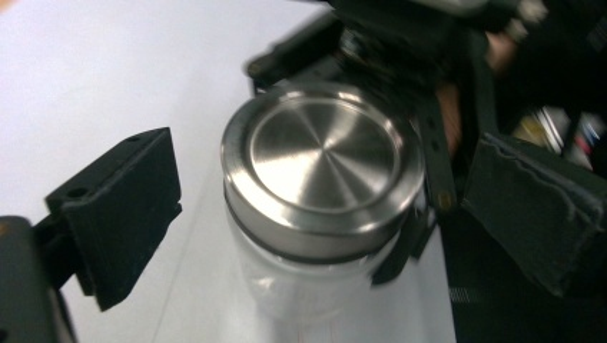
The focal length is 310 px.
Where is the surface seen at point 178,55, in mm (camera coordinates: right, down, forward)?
(-143, -133, 352)

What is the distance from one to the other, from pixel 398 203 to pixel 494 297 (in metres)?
0.192

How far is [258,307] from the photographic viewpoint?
8.40 inches

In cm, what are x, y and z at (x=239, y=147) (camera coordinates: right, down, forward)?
(-2.2, -0.8, 10.8)

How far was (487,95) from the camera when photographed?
129 millimetres

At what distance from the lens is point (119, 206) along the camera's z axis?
67mm

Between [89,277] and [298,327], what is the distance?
0.564ft

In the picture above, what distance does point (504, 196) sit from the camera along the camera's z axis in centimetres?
7.5

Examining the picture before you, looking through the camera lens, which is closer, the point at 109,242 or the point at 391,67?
the point at 109,242

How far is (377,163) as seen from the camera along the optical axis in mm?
107

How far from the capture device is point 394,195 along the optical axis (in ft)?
0.333

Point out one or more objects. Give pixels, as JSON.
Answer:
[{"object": "clear glass jar", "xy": [301, 279]}]

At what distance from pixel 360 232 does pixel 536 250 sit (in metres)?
0.043

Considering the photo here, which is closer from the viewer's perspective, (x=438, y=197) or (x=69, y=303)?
(x=438, y=197)

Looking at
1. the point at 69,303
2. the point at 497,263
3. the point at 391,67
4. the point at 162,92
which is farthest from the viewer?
the point at 162,92

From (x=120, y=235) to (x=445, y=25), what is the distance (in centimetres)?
11.1

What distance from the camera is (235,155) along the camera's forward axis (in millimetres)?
106

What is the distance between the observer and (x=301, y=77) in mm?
150
